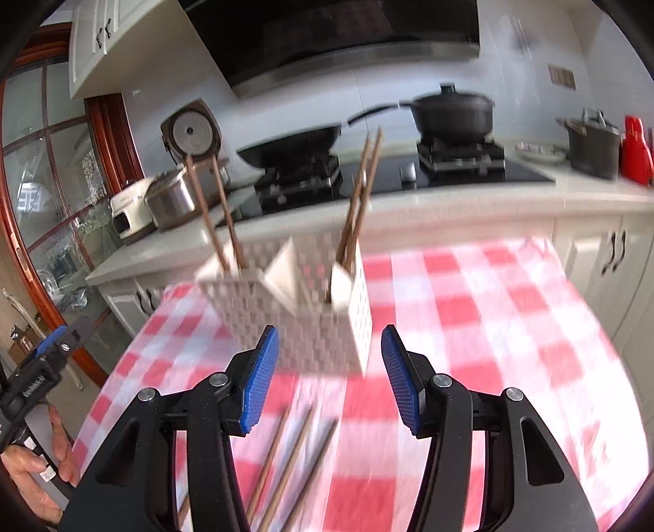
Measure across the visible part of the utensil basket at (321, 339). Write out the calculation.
True size ~ 14.6 cm
Edges: (276, 239), (292, 369)
Size in pixels = sqrt((292 - 276)**2 + (369 - 239)**2) = 131 px
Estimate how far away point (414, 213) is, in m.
0.384
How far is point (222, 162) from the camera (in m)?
0.822
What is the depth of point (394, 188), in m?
0.467
